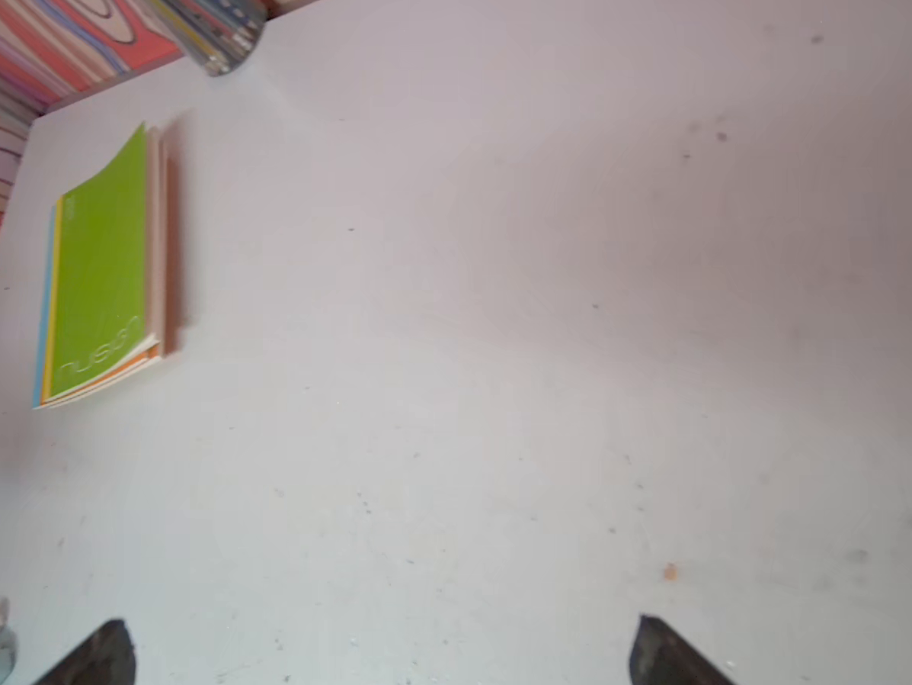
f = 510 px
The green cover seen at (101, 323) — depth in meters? 0.444
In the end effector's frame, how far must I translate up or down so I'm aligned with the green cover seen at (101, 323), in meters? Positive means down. 0.086
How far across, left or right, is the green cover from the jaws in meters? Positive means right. -0.252
